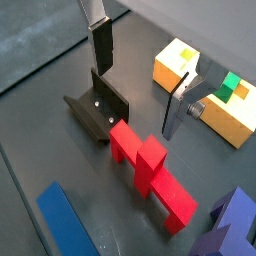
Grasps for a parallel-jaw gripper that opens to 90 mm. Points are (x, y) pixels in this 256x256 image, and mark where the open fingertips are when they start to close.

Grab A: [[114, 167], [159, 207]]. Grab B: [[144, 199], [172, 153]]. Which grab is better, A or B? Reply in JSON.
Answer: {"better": "B", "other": "slips"}

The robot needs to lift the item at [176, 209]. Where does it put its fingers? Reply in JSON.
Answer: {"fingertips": [[131, 172], [166, 157]]}

